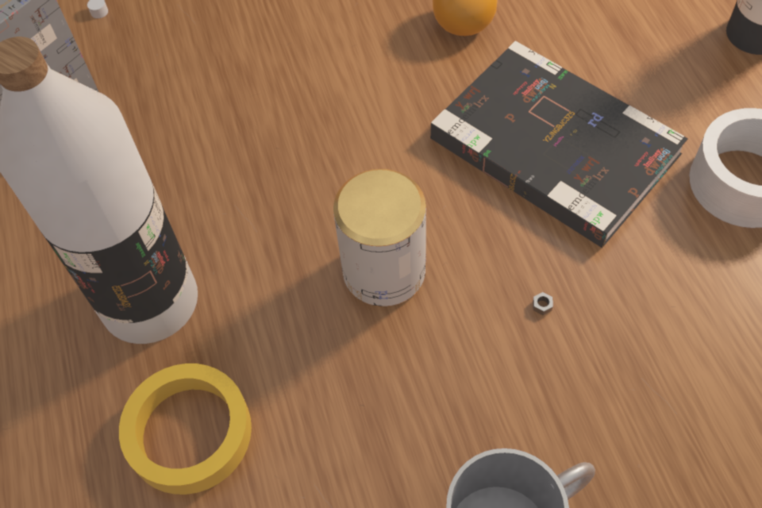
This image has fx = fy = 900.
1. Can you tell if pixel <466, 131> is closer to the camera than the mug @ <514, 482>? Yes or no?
No.
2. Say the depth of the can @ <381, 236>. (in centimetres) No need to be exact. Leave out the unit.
70
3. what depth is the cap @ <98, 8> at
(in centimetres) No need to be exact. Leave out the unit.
98
